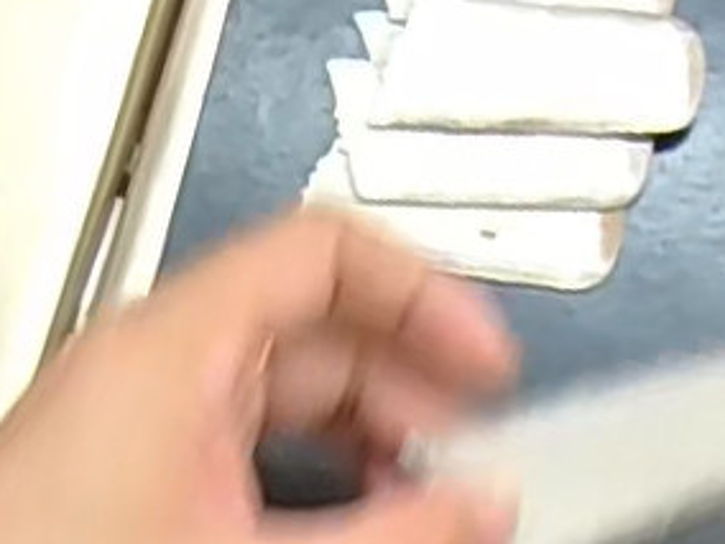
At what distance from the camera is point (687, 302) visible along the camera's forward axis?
0.332 m

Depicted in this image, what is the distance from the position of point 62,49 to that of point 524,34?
11.7 centimetres

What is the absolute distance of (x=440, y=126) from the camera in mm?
340

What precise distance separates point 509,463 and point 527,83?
0.111m

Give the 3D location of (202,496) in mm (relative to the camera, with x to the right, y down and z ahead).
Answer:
(-24, 34, 232)

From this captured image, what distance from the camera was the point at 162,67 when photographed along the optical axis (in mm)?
385

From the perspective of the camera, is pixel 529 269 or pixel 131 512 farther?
pixel 529 269

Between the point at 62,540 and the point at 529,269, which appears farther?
the point at 529,269

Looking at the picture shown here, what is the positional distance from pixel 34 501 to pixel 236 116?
0.147 metres

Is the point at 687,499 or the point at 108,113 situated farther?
the point at 108,113

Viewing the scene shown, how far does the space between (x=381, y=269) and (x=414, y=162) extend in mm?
91

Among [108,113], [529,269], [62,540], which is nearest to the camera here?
[62,540]

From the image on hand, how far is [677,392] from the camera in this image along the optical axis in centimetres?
25.8

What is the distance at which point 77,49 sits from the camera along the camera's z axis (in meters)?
0.382

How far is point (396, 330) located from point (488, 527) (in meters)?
0.037

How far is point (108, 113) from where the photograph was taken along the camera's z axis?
0.380m

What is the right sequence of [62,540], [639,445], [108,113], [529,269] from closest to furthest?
[62,540]
[639,445]
[529,269]
[108,113]

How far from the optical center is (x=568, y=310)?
1.091 feet

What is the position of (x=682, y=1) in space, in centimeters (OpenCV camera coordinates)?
(7.4, -6.3, 34.7)

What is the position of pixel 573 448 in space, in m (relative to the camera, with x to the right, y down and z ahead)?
(0.037, 0.031, 0.261)

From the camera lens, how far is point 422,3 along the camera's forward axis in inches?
13.65

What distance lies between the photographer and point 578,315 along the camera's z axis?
0.332 metres

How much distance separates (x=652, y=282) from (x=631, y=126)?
0.116ft
